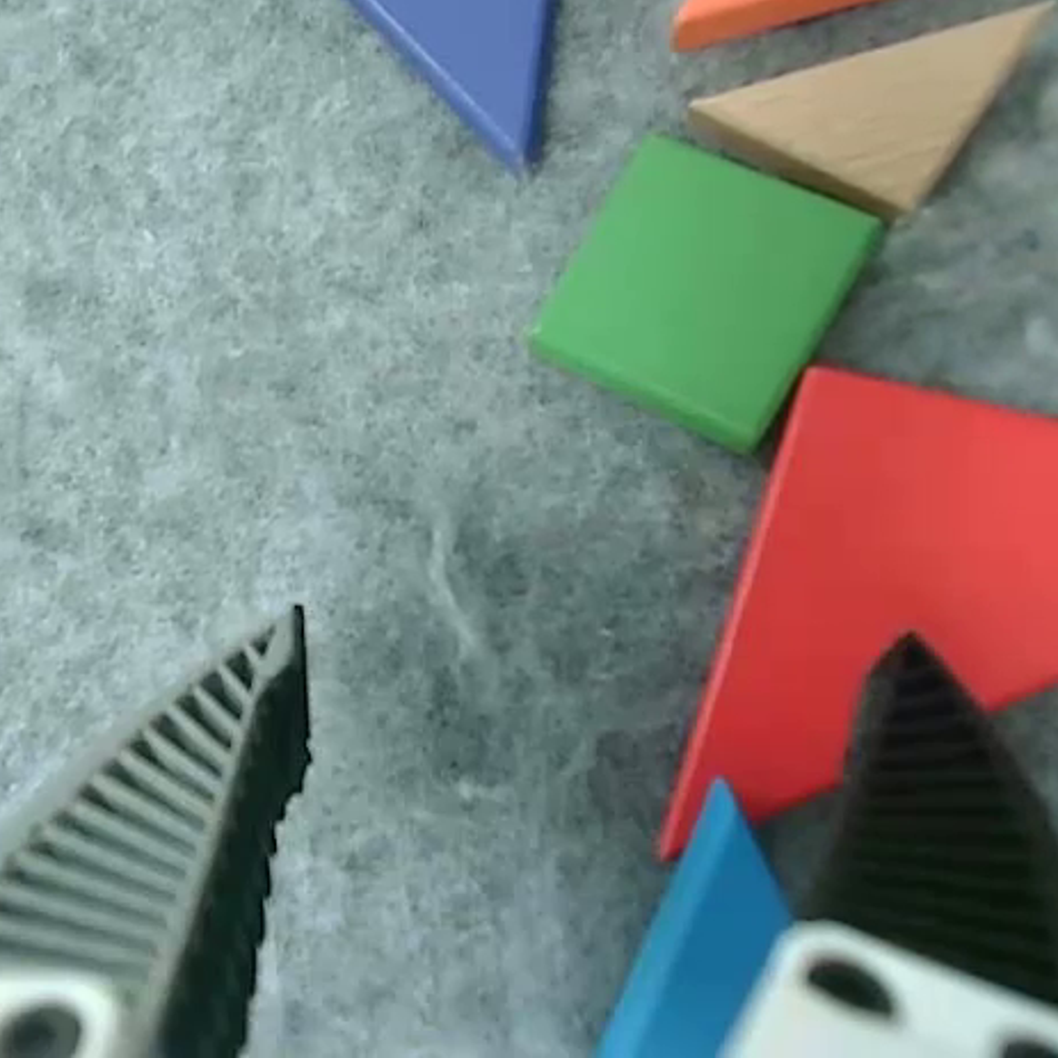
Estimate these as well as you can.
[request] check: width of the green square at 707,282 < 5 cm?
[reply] Yes
